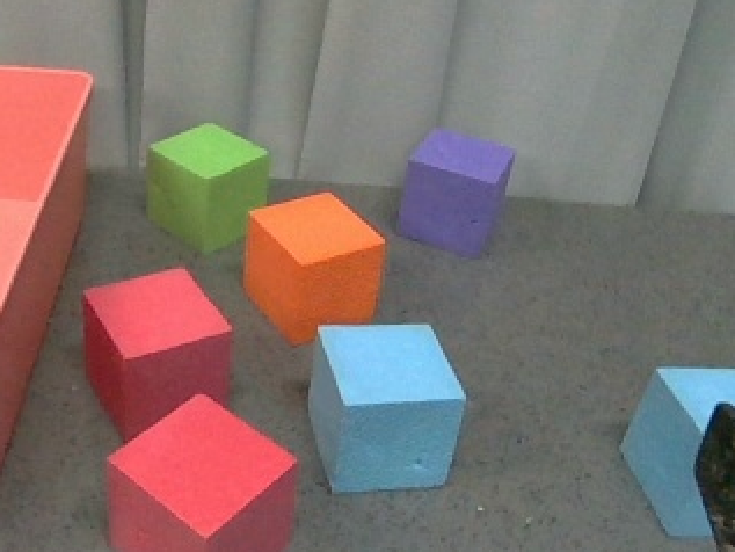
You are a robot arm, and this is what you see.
Operator: What distance separates the spot at (154, 539) from the camera?
A) 84 mm
B) 818 mm
C) 383 mm
D) 179 mm
Robot: C)
Operator: From where this photo was taken, how far away is the spot at (613, 237)?
A) 1077 mm
B) 723 mm
Robot: B)
Operator: Does the spot at (643, 272) fall at a range of less than 1600 mm from the camera?
A) Yes
B) No
Robot: A)
Operator: I'd like the distance from the camera to the spot at (186, 31).
A) 640 mm
B) 296 mm
C) 137 mm
Robot: A)
Operator: What is the depth value of the spot at (580, 446)?
A) 523 mm
B) 264 mm
C) 134 mm
D) 67 mm
Robot: A)
Operator: Estimate the distance between the camera and the spot at (434, 149).
A) 1284 mm
B) 662 mm
Robot: B)
